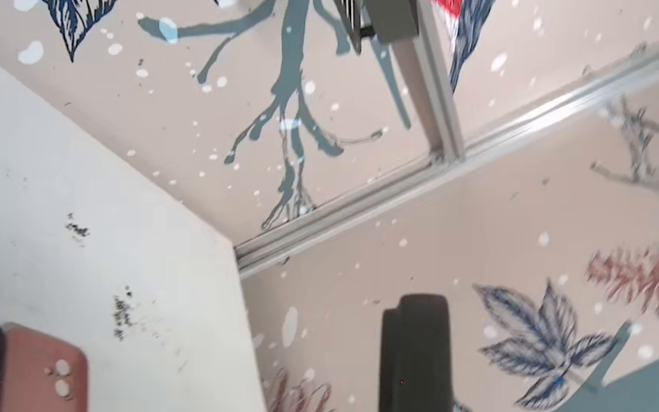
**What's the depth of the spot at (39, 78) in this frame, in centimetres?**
62.2

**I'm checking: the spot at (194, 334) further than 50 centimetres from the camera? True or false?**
True

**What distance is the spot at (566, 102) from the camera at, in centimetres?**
83.7

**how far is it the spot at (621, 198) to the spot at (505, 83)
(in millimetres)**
246

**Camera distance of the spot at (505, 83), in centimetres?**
80.1

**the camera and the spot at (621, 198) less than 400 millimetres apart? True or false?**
False

